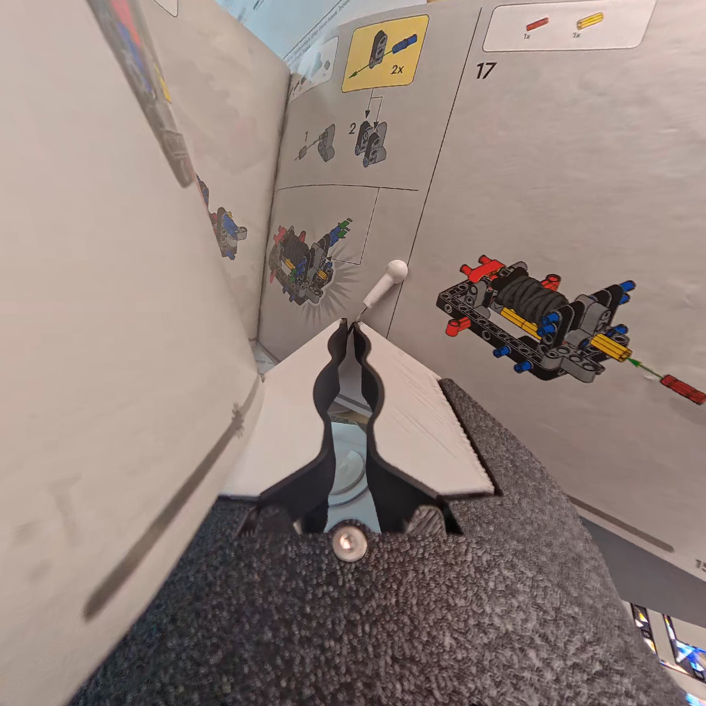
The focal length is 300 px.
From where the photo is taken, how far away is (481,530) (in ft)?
0.187

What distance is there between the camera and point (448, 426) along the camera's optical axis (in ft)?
0.261

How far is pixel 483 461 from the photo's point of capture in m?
0.070

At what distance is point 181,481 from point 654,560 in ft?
0.963

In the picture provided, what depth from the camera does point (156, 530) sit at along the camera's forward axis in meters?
0.049

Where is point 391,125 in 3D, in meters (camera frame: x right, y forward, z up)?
(0.019, 0.144, 0.110)

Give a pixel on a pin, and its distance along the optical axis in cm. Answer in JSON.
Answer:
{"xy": [384, 284], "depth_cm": 14.0}

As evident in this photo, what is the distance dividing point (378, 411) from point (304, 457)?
0.026 metres

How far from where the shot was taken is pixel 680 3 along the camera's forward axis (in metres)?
0.090

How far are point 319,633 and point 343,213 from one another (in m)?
0.165

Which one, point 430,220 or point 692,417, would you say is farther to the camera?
point 430,220

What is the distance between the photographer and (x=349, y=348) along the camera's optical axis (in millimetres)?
150

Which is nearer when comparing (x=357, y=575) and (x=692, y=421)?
(x=357, y=575)

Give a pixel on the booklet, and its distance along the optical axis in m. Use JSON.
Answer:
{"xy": [535, 172], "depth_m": 0.110}

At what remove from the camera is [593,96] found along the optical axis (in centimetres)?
10.1

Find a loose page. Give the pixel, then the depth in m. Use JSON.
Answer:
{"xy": [95, 267], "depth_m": 0.045}

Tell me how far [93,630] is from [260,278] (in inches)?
7.81

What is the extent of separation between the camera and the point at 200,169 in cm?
16.9

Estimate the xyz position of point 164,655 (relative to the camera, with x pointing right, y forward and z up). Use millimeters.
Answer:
(-25, 40, -41)

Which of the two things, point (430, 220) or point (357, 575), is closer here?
point (357, 575)
